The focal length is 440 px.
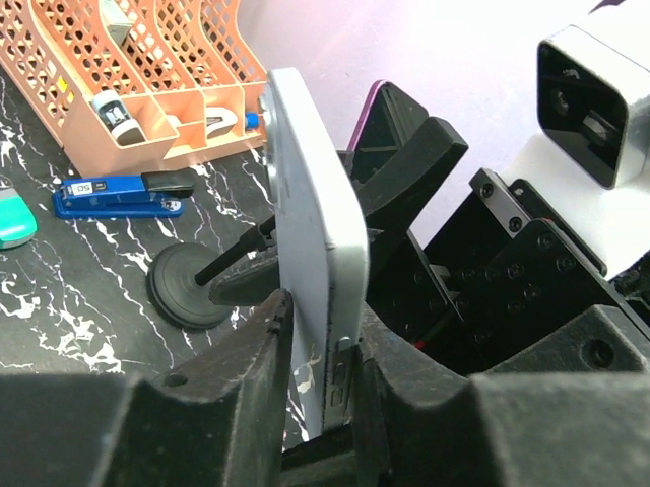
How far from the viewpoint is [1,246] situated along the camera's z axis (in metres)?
0.410

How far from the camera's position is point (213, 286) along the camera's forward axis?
183mm

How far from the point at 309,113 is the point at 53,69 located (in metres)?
0.500

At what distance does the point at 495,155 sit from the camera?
68.4 centimetres

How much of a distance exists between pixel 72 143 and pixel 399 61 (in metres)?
0.494

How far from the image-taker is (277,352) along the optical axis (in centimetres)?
10.9

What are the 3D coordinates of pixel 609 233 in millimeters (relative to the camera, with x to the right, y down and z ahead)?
(93, -3, 143)

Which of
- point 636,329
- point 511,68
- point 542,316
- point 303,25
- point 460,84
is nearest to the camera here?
point 636,329

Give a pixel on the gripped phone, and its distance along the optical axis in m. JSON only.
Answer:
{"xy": [312, 202], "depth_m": 0.089}

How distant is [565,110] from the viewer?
14.2 cm

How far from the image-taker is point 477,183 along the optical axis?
0.181 m

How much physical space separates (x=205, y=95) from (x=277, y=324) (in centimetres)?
56.1

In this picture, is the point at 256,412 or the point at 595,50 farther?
the point at 595,50

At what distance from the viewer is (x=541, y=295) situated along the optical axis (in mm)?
147

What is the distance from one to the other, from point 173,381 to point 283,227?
63 mm

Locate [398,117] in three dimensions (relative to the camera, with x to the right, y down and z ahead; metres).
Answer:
(0.057, -0.098, 0.342)

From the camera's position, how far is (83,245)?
0.472 metres

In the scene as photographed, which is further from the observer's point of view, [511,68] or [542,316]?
[511,68]
